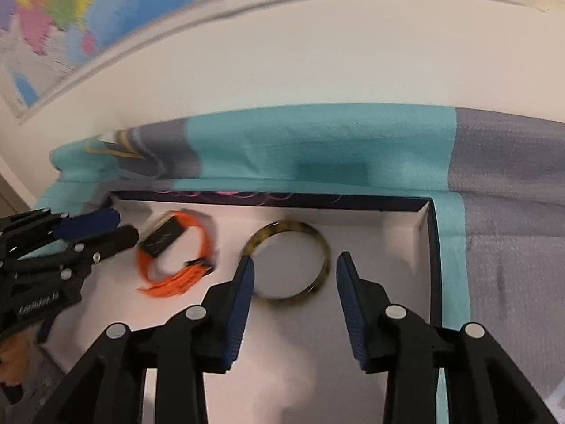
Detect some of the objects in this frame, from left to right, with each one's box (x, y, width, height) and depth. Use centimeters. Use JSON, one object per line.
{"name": "orange smartwatch", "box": [137, 211, 78, 87], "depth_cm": 20.6}
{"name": "brown bangle bracelet", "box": [241, 220, 90, 86], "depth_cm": 19.2}

